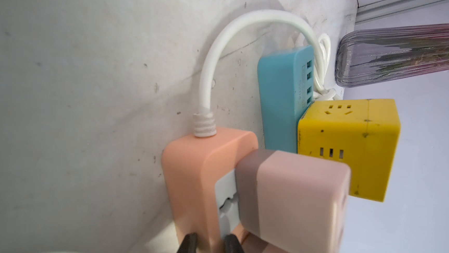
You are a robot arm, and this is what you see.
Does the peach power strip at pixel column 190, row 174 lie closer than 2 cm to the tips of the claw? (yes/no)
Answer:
No
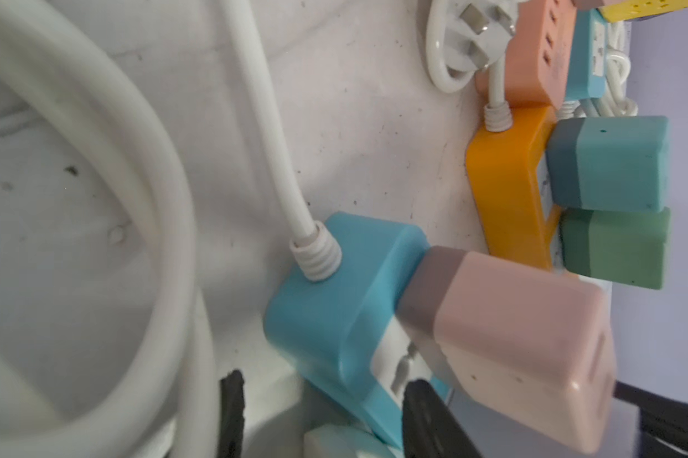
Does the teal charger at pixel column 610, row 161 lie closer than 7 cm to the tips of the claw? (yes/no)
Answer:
No
